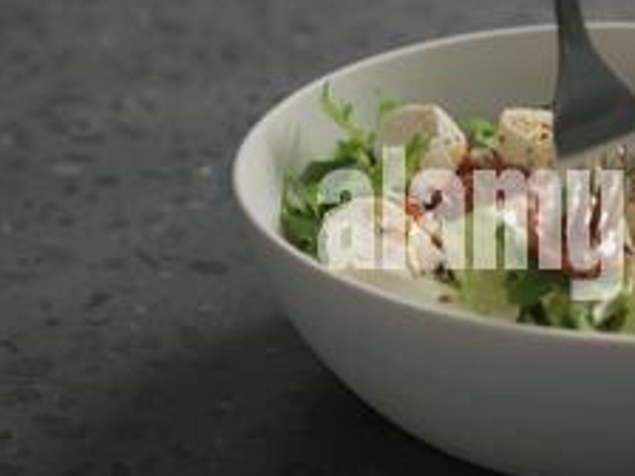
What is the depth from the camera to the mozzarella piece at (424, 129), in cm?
77.2
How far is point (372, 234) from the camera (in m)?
0.701
